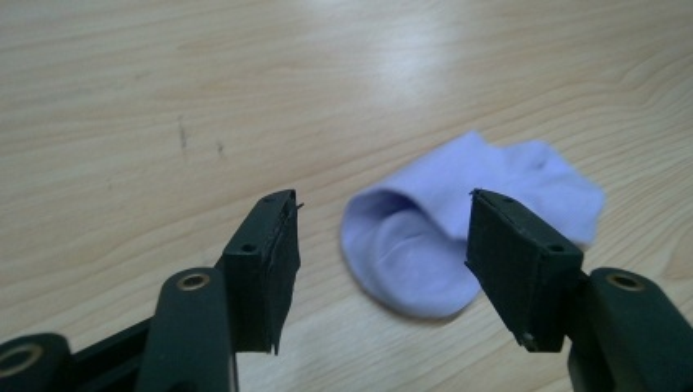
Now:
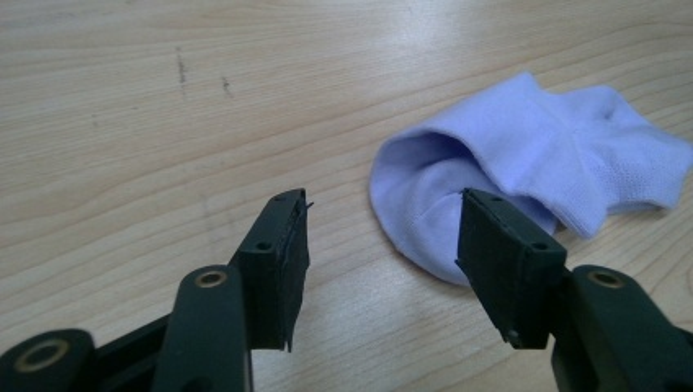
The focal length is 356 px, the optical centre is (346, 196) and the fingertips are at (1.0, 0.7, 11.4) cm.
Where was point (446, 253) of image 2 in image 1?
[403, 289]
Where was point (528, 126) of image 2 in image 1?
[471, 178]
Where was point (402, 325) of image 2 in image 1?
[367, 350]
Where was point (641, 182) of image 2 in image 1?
[561, 224]
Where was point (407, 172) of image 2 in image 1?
[371, 221]
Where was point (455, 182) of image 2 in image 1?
[410, 229]
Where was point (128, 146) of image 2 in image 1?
[138, 205]
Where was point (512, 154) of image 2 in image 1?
[456, 203]
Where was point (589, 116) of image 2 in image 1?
[523, 168]
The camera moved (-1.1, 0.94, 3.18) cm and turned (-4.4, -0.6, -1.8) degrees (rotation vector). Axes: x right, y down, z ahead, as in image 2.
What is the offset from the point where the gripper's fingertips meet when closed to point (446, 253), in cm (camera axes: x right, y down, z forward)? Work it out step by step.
In image 1: (403, 289)
Lens distortion: small
With the camera's turn undone = (403, 289) rotated by (4.4, 0.6, 1.8) degrees = (403, 262)
Shift in x = 403 - 446 = -43 px
Pixels from centre = 403 - 346 = 57 px
Depth = (focal length × move right - pixels from centre × move ahead) / shift = (356 × (-1.1) - 57 × 3.18) / (-43) = (-391.6 - 181.26) / (-43) = -572.86 / (-43) = 13.3 cm
Right of the camera = (x - centre x) × depth / focal length = (446 - 346) × 13.3 / 356 = 3.7 cm
Down from the camera = (y - centre y) × depth / focal length = (253 - 196) × 13.3 / 356 = 2.1 cm
Offset = (right, down, depth) - fingertips = (3.7, 2.1, 13.3) - (1.0, 0.7, 11.4) = (2.7, 1.4, 1.9) cm
If I closed now, would that point be between the fingertips? no
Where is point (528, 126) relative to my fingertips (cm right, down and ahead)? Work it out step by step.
In image 1: (471, 178)
Lens distortion: small
With the camera's turn undone = (471, 178) rotated by (4.4, 0.6, 1.8) degrees = (477, 154)
Shift in x = 477 - 528 = -51 px
Pixels from centre = 477 - 346 = 131 px
Depth = (focal length × move right - pixels from centre × move ahead) / shift = (356 × (-1.1) - 131 × 3.18) / (-51) = (-391.6 - 416.58) / (-51) = -808.18 / (-51) = 15.8 cm
Right of the camera = (x - centre x) × depth / focal length = (528 - 346) × 15.8 / 356 = 8.1 cm
Down from the camera = (y - centre y) × depth / focal length = (126 - 196) × 15.8 / 356 = -3.1 cm
Offset = (right, down, depth) - fingertips = (8.1, -3.1, 15.8) - (1.0, 0.7, 11.4) = (7.1, -3.8, 4.4) cm
If I closed now, would that point be between the fingertips? no
